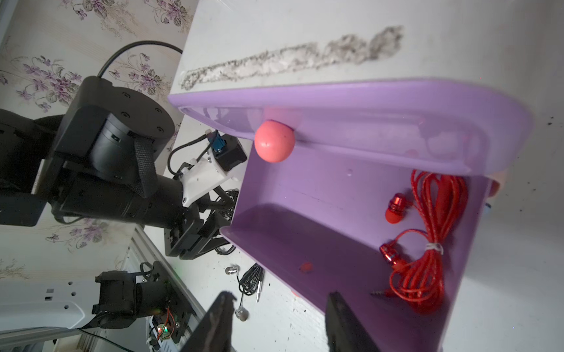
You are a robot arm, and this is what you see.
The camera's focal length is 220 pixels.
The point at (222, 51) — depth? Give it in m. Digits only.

0.123

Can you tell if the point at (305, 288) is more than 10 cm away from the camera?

Yes.

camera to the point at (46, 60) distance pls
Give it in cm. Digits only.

49.8

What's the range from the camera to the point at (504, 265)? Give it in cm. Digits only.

19.7

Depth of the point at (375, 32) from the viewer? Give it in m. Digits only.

0.068

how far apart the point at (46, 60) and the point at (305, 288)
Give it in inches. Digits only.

29.0

